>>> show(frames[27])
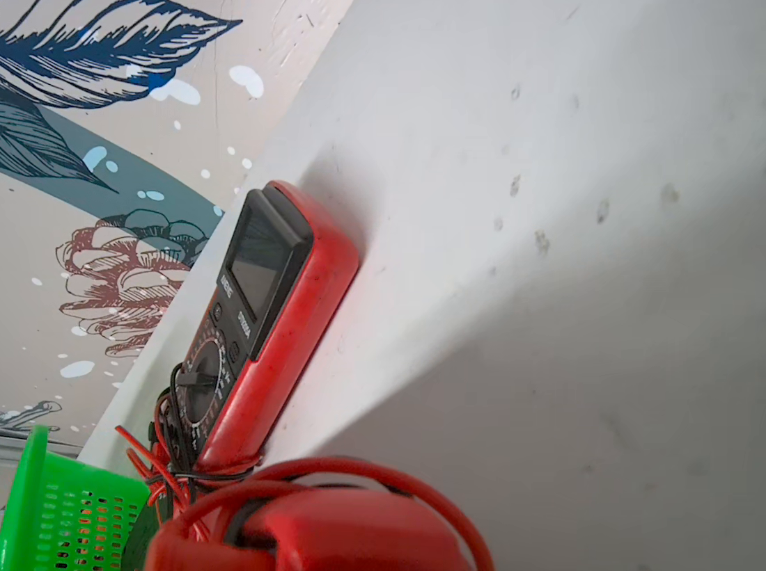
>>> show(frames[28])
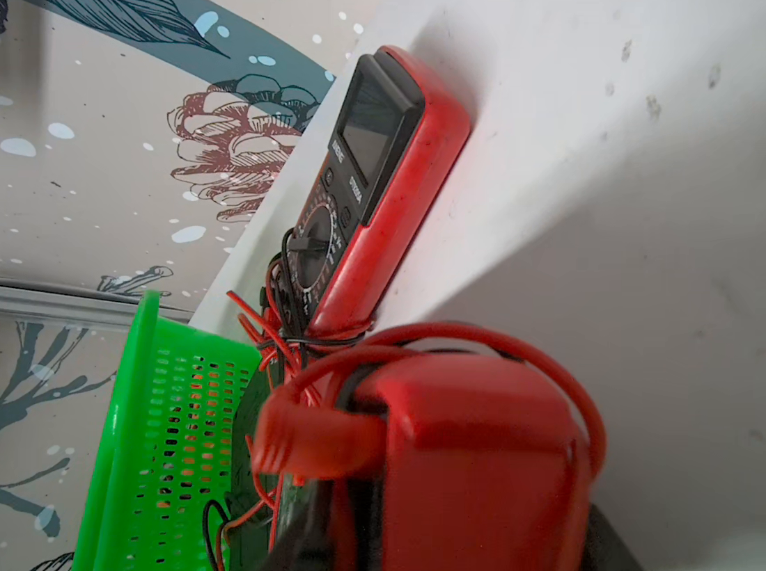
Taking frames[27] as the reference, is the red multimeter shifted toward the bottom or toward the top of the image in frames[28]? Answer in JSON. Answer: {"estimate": "toward the top"}
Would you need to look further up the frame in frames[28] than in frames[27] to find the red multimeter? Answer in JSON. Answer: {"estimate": "yes"}
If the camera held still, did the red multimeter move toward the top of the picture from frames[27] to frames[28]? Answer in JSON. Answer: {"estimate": "yes"}
